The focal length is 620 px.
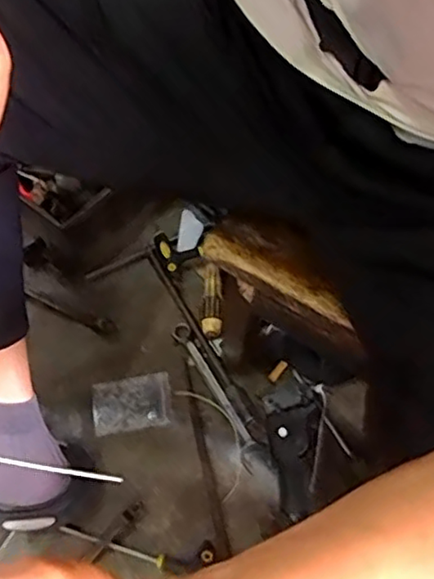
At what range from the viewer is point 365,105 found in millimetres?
392

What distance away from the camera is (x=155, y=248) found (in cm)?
86.5

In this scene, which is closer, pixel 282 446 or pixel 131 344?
pixel 282 446

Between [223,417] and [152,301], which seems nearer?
[223,417]

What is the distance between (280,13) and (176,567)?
0.554 metres

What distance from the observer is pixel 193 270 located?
2.825 ft

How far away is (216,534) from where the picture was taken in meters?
0.666

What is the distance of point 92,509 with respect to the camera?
68.2 cm

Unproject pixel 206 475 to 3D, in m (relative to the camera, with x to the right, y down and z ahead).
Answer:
(-0.013, 0.212, 0.710)

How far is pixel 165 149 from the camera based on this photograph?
558 millimetres

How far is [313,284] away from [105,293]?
412mm

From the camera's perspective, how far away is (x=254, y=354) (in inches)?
30.68

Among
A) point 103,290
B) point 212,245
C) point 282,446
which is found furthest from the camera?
point 103,290

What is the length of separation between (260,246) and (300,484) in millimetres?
284

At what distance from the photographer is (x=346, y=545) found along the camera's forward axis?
259 millimetres

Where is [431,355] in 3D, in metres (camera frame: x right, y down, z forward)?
(0.141, 0.043, 0.415)

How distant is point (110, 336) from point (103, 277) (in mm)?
97

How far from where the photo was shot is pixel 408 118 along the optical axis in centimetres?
38.0

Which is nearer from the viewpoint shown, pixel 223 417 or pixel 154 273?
pixel 223 417

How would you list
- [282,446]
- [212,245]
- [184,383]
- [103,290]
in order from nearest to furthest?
[212,245], [282,446], [184,383], [103,290]

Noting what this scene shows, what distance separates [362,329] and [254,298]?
0.150m

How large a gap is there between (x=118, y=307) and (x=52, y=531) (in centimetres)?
30.0

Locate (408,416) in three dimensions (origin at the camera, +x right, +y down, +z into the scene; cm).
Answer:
(13.3, 8.9, 44.1)
